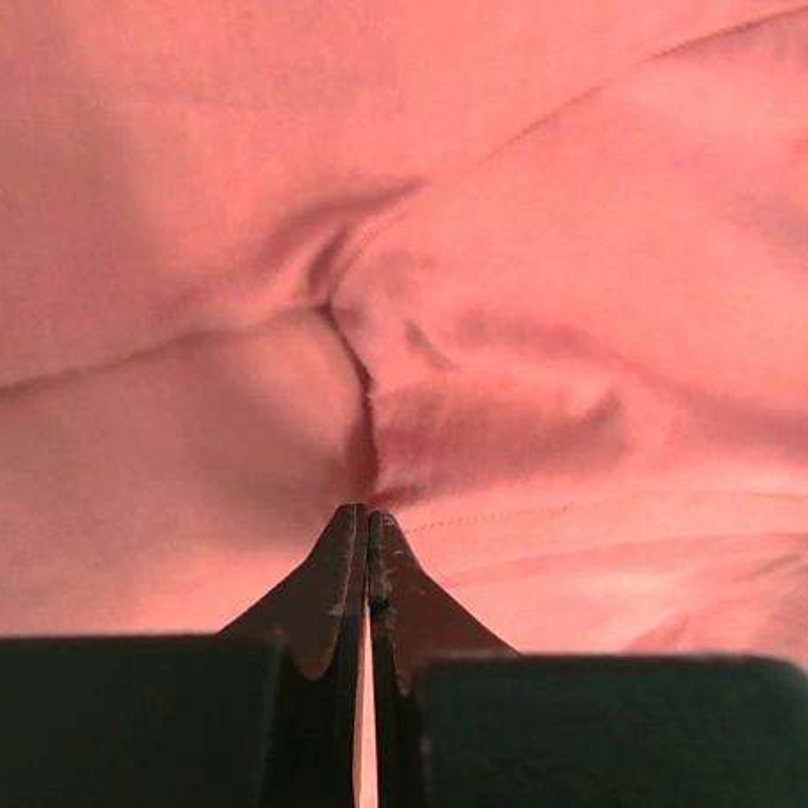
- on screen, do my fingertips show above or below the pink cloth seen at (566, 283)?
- In the frame, the fingertips are below the pink cloth seen at (566, 283).
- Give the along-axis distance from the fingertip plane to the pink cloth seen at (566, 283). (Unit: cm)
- 3.9 centimeters more.
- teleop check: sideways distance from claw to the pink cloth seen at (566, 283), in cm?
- My estimate is 4.2 centimeters to the right.
